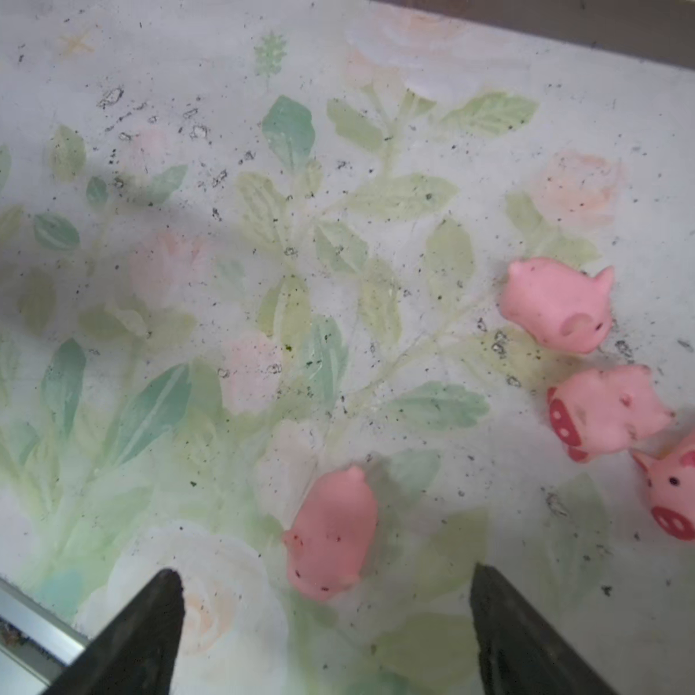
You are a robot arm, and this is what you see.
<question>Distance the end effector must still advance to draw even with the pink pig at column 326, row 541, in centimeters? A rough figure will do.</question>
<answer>4 cm</answer>
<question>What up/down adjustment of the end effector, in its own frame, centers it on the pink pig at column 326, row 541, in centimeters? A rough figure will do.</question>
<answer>3 cm down</answer>
